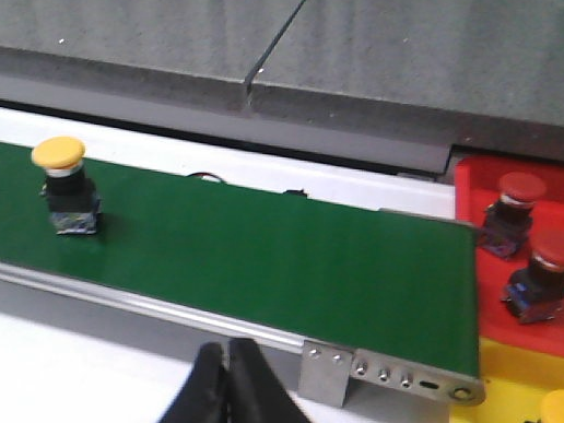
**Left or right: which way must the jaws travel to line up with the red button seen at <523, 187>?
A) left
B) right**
B

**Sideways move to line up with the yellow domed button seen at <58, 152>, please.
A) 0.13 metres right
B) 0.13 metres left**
B

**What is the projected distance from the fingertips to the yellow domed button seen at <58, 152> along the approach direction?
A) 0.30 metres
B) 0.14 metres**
A

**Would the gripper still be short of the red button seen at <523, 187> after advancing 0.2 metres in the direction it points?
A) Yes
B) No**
A

